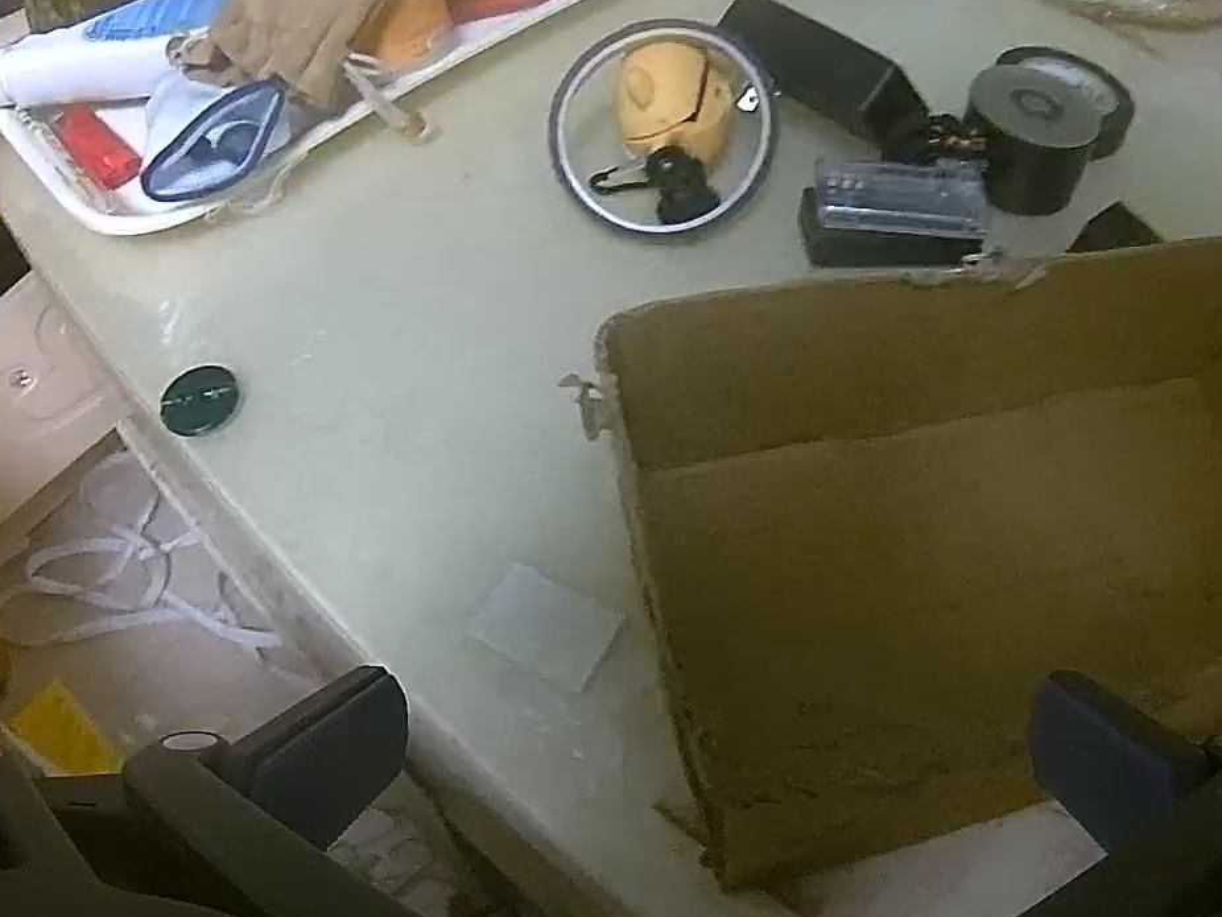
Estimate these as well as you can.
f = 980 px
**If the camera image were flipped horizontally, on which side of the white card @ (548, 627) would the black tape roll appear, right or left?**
Left

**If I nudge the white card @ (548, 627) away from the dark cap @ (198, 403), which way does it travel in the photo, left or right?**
Right

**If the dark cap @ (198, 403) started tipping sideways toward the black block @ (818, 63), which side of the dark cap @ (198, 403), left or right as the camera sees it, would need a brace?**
Right

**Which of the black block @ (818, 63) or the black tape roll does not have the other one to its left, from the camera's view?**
The black block

